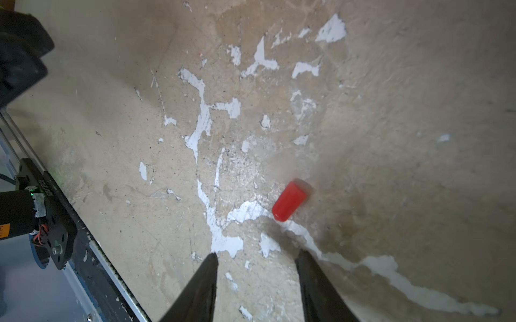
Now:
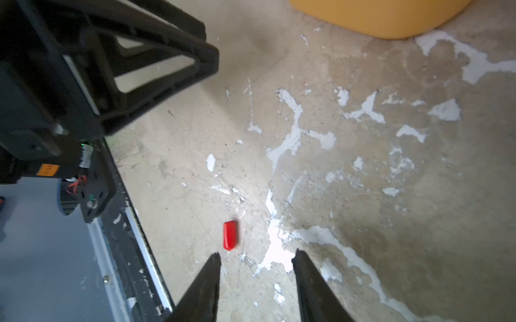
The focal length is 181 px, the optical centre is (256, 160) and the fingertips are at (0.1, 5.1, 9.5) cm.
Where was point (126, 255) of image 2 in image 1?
[102, 288]
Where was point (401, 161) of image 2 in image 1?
[303, 104]
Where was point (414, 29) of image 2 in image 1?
out of view
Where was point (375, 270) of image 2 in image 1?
[306, 228]
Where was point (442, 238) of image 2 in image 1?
[357, 173]
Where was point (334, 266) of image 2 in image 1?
[271, 237]
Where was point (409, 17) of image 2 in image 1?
out of view
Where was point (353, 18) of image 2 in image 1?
out of view
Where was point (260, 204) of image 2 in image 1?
[194, 197]
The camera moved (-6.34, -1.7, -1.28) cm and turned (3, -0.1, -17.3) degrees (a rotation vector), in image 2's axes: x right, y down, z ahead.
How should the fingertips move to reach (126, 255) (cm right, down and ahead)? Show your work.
Match in image 1: (102, 288)
Lens distortion: small
Without the rotation = (102, 288) rotated by (-3, 0.1, 17.3) degrees = (64, 248)
Disparity in x = 64 − 126 = -62 px
Pixels from centre = 64 − 256 = -192 px
Depth = (focal length × move right − pixels from centre × move ahead) ÷ disparity = (181 × (-6.34) − (-192) × (-1.28)) ÷ (-62) = (-1147.54 − 245.76) ÷ (-62) = -1393.3 ÷ (-62) = 22.5 cm
Right of the camera ≈ -16.2 cm
Down from the camera ≈ 11.0 cm
From the fingertips = (right, down, depth) − fingertips = (-16.2, 11.0, 22.5) − (0.1, 5.1, 9.5) = (-16.3, 5.9, 13.0) cm
Between the fingers? no
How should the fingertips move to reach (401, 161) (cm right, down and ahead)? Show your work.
Match in image 1: (303, 104)
Lens distortion: small
Without the rotation = (303, 104) rotated by (-3, 0.1, 17.3) degrees = (316, 130)
Disparity in x = 316 − 401 = -85 px
Pixels from centre = 316 − 256 = 60 px
Depth = (focal length × move right − pixels from centre × move ahead) ÷ disparity = (181 × (-6.34) − 60 × (-1.28)) ÷ (-85) = (-1147.54 − (-76.8)) ÷ (-85) = -1070.74 ÷ (-85) = 12.6 cm
Right of the camera = (x − centre x) × depth ÷ focal length = (401 − 256) × 12.6 ÷ 181 = 10.1 cm
Down from the camera = (y − centre y) × depth ÷ focal length = (161 − 160) × 12.6 ÷ 181 = 0.1 cm
From the fingertips = (right, down, depth) − fingertips = (10.1, 0.1, 12.6) − (0.1, 5.1, 9.5) = (10.0, -5.0, 3.1) cm
Between the fingers? no
